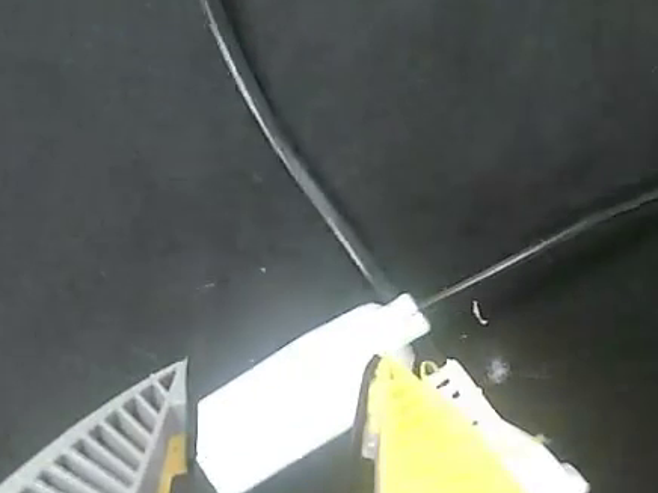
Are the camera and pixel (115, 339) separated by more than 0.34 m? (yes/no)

No.

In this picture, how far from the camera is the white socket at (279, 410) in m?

0.142

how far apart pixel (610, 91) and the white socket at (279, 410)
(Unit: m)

0.092

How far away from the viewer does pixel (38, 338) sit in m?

0.171

